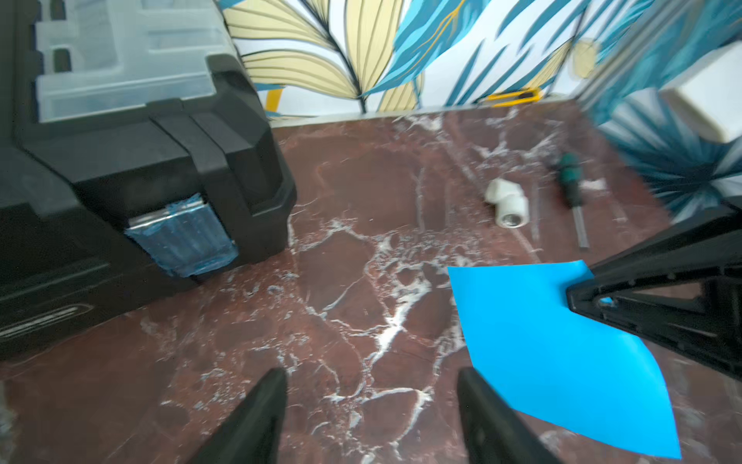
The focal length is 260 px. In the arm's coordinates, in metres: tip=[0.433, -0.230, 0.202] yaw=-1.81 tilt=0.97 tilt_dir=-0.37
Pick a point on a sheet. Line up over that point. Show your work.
Sheet: at (562, 353)
Where the gripper would land: (335, 378)
Offset right in the image ≈ 0.140 m
Offset up in the image ≈ 0.014 m
Image right, in the arm's axes = (cos(yaw), sin(yaw)) = (cos(-1.81), sin(-1.81)) = (-0.237, -0.972)
Image up, in the arm's axes = (-sin(yaw), cos(yaw)) = (0.972, -0.237)
Move = offset right × image right + offset up × image up = 0.140 × (-0.237, -0.972) + 0.014 × (0.972, -0.237) = (-0.020, -0.139) m
Goal = tip + move = (0.433, -0.230) + (-0.020, -0.139) = (0.413, -0.369) m
Distance to move = √((-0.020)² + (-0.139)²) = 0.140 m
Lined up before moving (within 0.02 m)? 0.140 ≥ 0.02, so no
